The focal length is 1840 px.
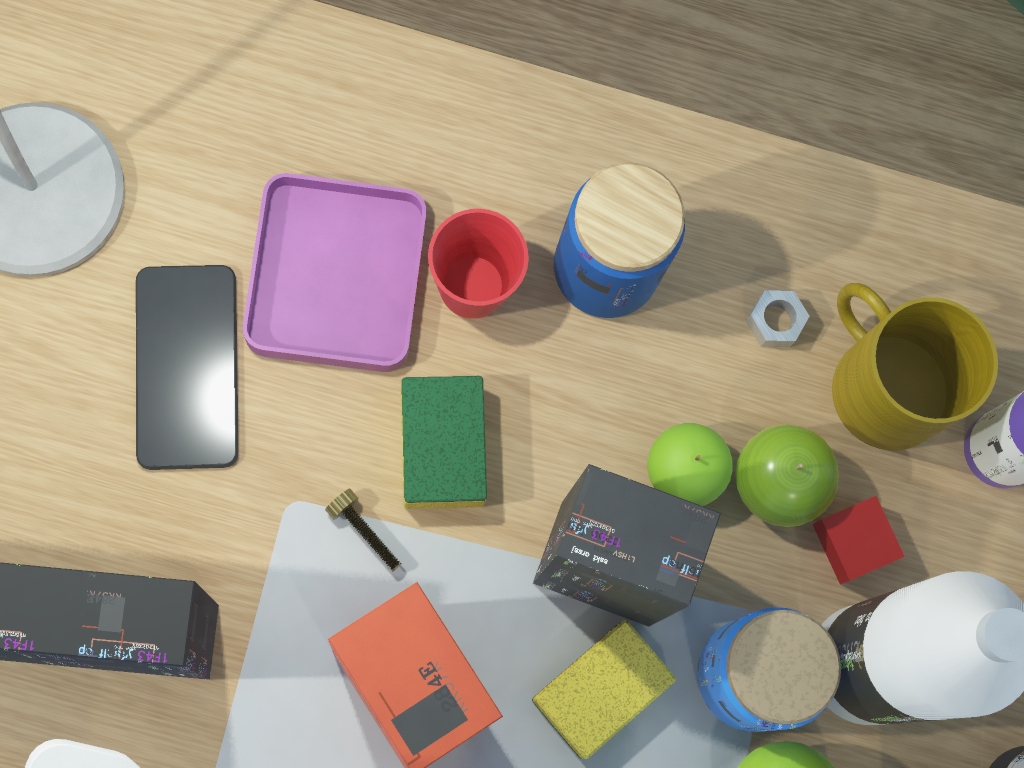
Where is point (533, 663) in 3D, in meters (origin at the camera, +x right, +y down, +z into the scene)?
(0.016, 0.202, 1.329)

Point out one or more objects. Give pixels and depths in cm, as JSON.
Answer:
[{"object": "sponge", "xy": [604, 689], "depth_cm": 130.0}, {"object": "tray", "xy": [334, 272], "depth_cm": 137.4}]

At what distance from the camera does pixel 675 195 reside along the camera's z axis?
4.139 ft

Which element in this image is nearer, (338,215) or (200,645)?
(200,645)

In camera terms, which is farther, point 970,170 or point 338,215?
point 970,170

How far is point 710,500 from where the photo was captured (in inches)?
52.22

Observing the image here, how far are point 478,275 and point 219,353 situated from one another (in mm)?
201

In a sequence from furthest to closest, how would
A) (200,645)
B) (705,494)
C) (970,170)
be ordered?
1. (970,170)
2. (705,494)
3. (200,645)

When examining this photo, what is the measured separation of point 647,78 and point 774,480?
1.115 metres

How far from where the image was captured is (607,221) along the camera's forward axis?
1.254 meters

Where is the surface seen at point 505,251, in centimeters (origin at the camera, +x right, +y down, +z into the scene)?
(-0.5, -9.7, 134.6)

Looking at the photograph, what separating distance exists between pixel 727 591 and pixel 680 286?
232 millimetres

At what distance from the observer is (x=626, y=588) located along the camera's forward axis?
3.908 ft

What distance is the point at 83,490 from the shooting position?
1.331m

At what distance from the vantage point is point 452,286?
4.520ft

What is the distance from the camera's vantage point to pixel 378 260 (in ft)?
4.523

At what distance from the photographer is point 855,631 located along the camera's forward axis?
4.008 ft

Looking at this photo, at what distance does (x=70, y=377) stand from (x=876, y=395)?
58.1 centimetres
